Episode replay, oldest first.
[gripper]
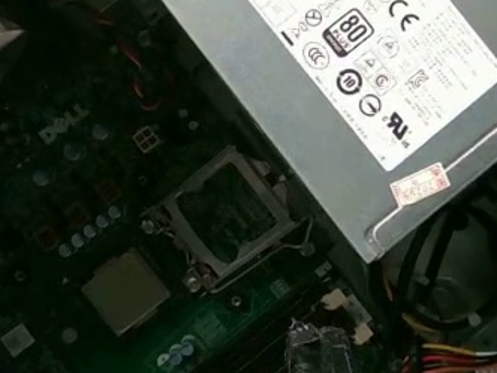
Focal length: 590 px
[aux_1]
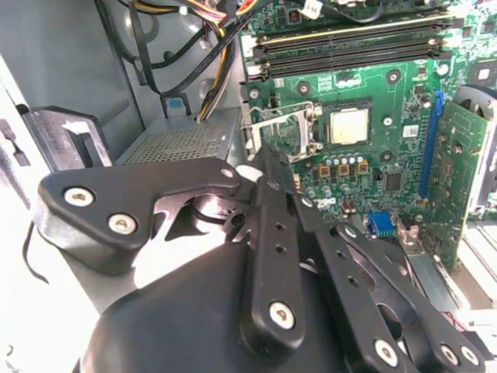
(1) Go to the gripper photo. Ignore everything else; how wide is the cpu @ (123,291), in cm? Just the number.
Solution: 3.4
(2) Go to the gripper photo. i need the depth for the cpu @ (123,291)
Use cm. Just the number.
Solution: 28.5
